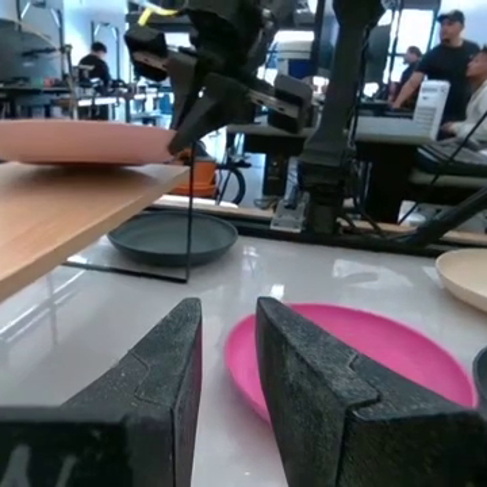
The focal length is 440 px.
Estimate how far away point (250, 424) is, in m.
0.326
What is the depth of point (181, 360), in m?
0.072
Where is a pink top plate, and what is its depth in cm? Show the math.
Location: (92, 142)
Opposite edges: (73, 121), (73, 163)
Size in the image = 163 - 121 = 42 px
Physical size ≈ 3.8 cm
Depth = focal length · physical size / size in the image = 440 · 3.8 / 42 = 39.8 cm
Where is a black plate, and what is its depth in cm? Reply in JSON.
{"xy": [149, 238], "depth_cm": 66.9}
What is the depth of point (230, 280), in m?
0.563
